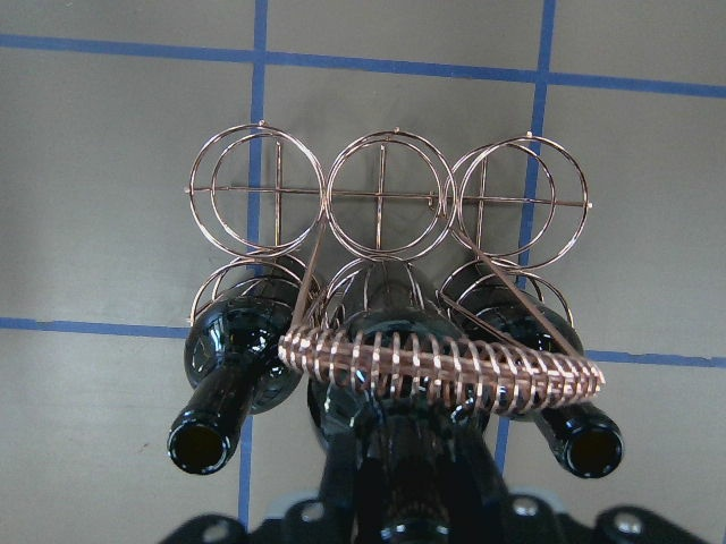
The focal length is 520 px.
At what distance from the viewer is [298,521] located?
109 millimetres

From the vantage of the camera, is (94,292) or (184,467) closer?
(184,467)

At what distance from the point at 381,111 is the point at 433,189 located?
79mm

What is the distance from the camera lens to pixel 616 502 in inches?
19.90

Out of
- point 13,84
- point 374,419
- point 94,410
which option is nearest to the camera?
point 374,419

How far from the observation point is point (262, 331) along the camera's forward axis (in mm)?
290

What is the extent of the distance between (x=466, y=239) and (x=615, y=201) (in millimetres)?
143

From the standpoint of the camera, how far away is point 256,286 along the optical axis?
351mm

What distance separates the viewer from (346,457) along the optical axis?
14.0 cm

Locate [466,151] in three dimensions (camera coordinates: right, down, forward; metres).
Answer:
(0.082, -0.100, 0.447)

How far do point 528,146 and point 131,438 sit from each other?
0.443 metres

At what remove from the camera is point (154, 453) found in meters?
0.487

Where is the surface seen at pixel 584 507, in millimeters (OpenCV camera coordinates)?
(208, 231, 505)

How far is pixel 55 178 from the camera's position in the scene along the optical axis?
44.3 centimetres

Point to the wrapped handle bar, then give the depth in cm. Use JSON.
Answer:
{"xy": [444, 364], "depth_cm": 15.6}

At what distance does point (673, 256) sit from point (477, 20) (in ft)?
0.881

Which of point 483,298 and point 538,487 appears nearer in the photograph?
point 483,298

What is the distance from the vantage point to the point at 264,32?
428 mm
